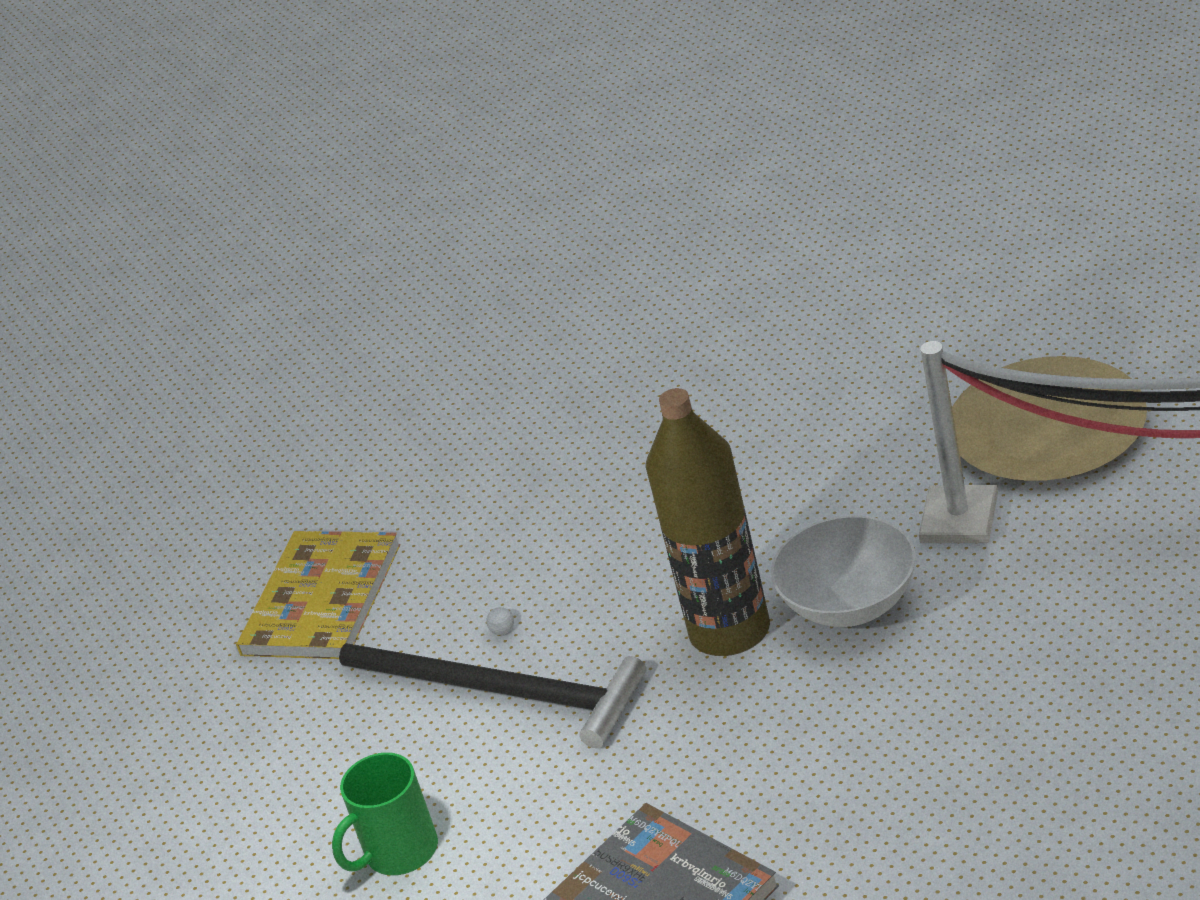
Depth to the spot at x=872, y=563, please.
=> about 2.84m
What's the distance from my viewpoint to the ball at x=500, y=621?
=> about 2.88m
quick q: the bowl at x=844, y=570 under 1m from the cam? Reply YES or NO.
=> NO
